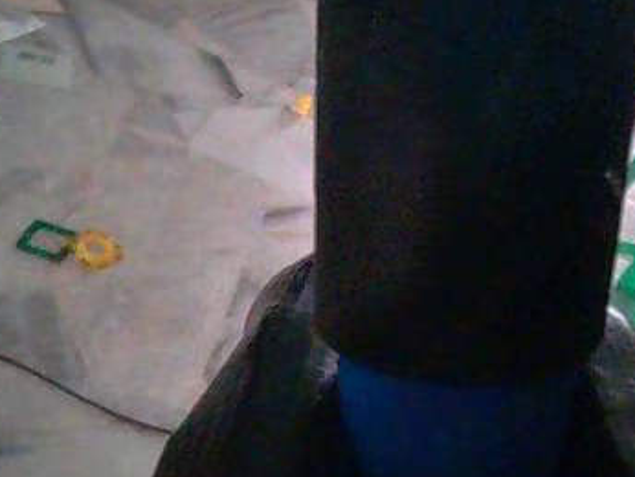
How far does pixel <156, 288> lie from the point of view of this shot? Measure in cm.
Looks like 116.4cm.
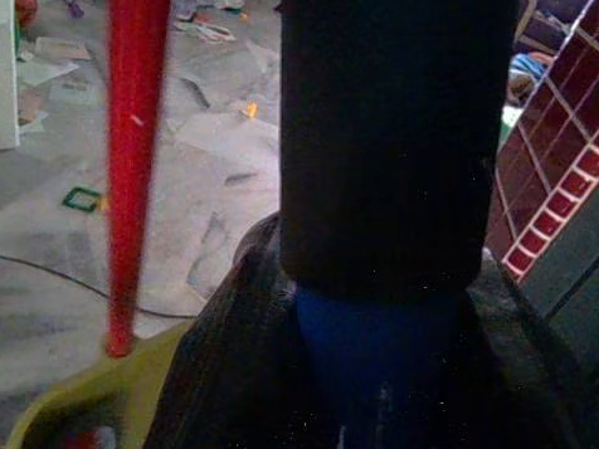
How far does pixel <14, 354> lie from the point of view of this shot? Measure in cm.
Looks like 88.4cm.
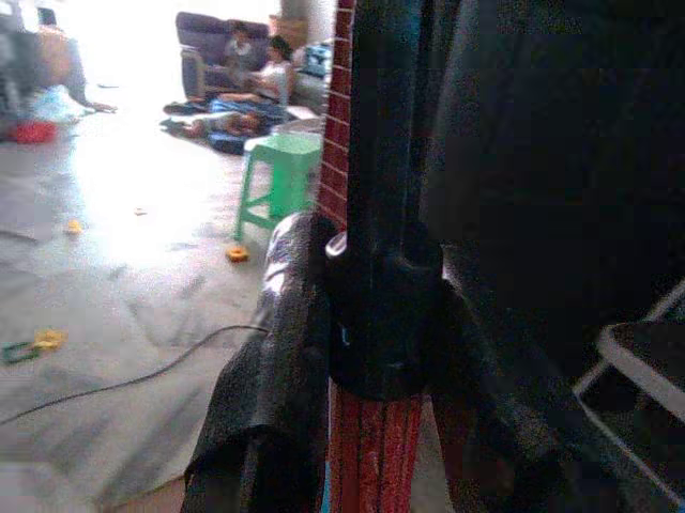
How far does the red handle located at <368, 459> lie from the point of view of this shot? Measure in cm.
Looks like 9.7cm.
